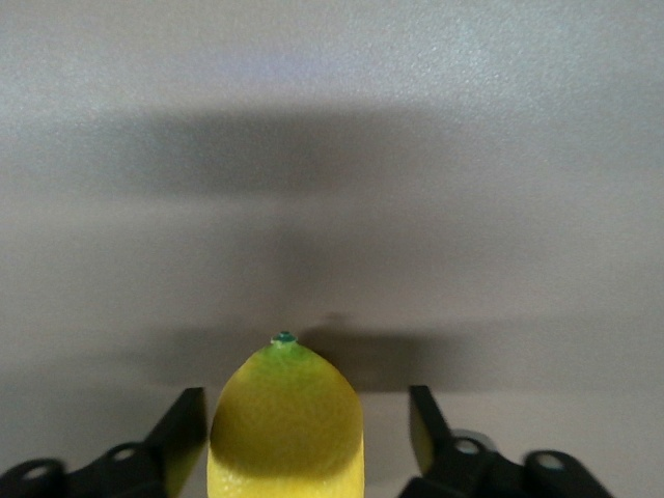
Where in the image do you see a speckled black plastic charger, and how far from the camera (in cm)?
not in the image

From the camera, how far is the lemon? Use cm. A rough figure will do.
13 centimeters

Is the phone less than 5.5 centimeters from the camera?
phone not found

